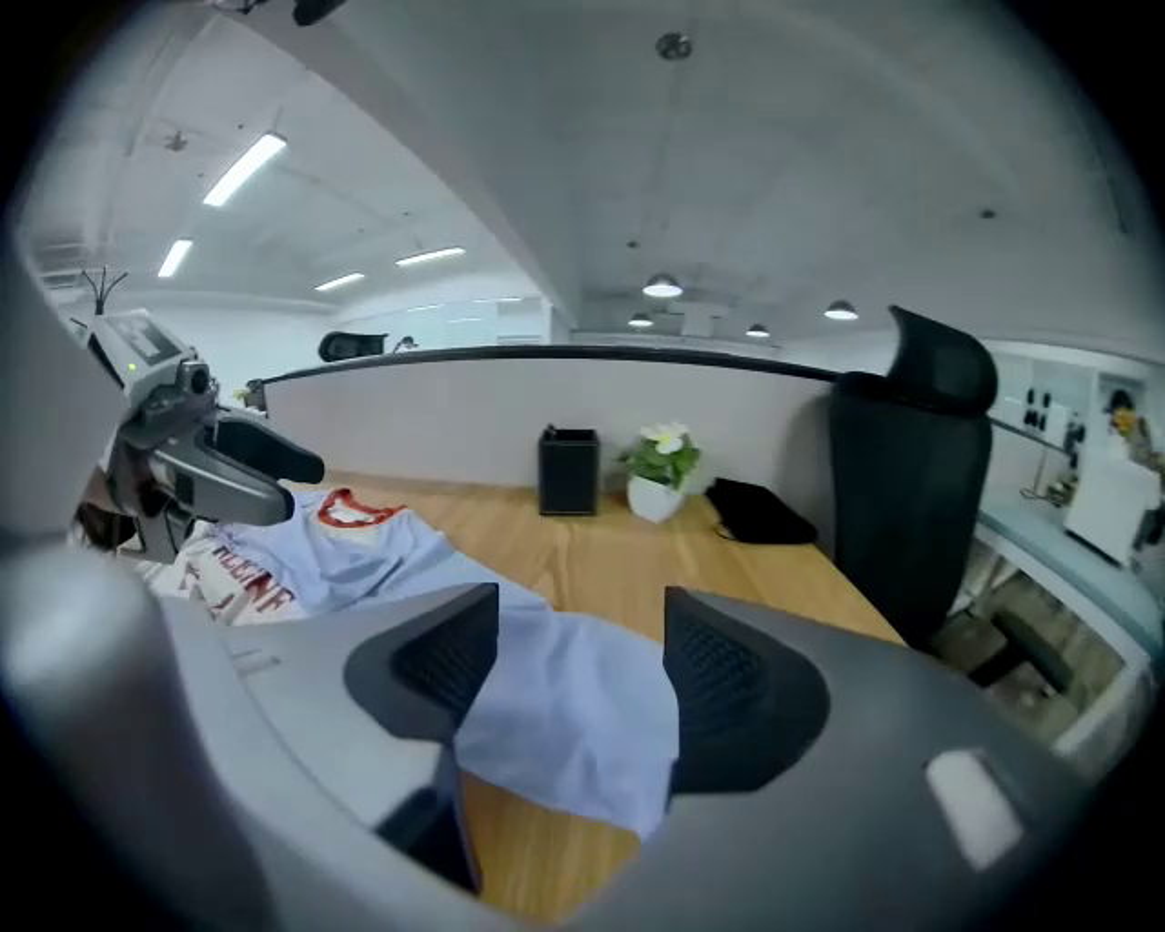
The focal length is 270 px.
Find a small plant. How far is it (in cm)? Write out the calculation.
Location: (665, 454)
Opposite edges: (645, 477), (685, 427)
Size in pixels = sqrt((685 - 645)^2 + (477 - 427)^2) = 64 px
True size ≈ 8.5 cm
Distance = focal length * true size / size in pixels = 270 * 8.5 / 64 = 35.9 cm
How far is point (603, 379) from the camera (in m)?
0.44
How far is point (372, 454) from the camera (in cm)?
51.5
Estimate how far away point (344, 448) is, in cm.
51.8
